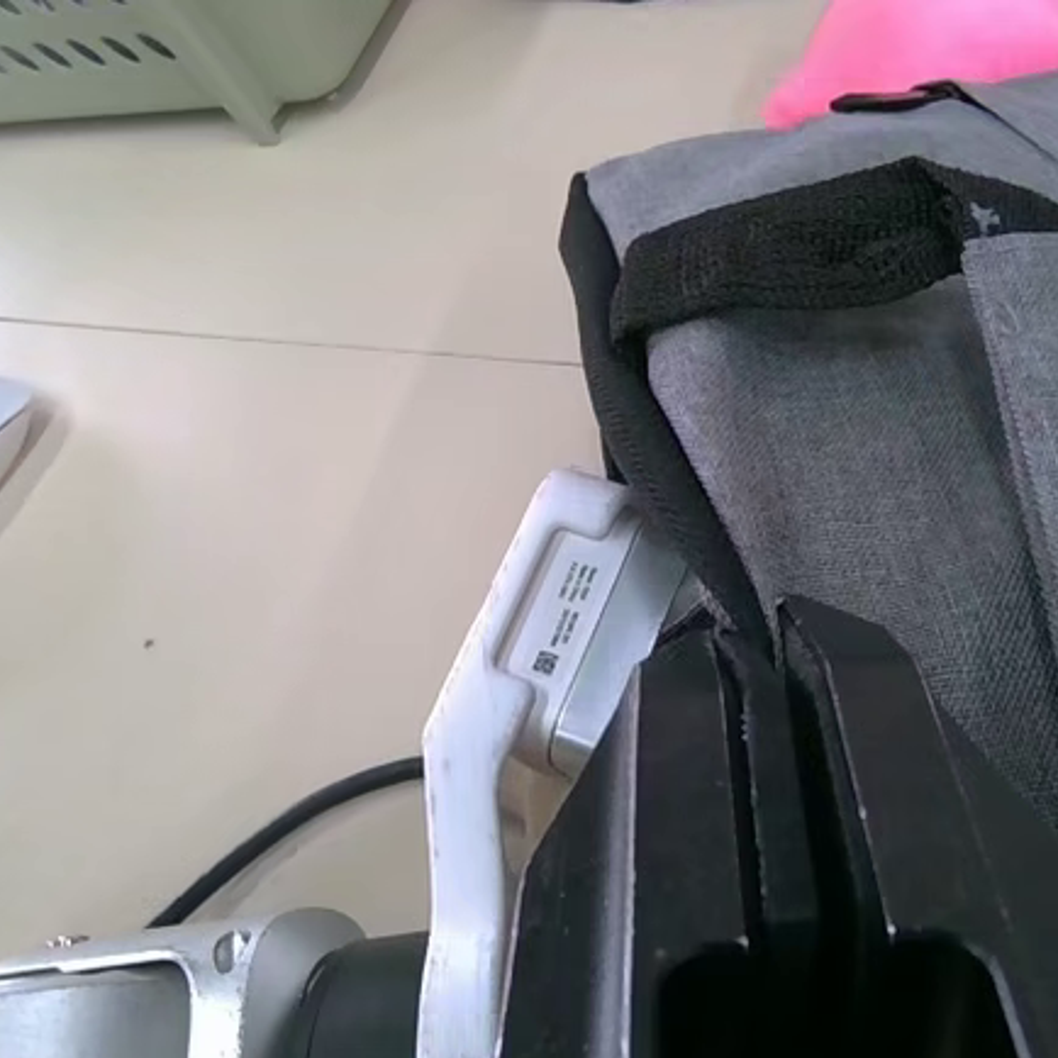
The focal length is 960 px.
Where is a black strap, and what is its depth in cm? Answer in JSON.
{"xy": [869, 237], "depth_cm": 12.5}
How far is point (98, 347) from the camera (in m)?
0.35
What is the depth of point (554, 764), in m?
0.12
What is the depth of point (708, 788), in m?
0.07
